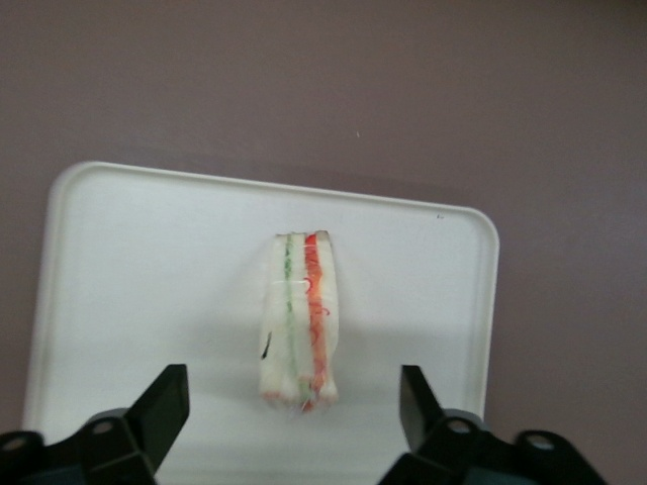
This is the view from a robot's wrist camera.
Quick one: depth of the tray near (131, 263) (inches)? About 12.7 inches.
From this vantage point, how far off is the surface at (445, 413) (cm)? About 11.7 centimeters.
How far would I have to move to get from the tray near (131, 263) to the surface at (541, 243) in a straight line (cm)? About 37.8 centimeters.
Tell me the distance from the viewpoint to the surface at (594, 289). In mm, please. About 392 millimeters.
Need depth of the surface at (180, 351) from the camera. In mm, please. About 328 millimeters.
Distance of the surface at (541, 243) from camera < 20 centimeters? No.
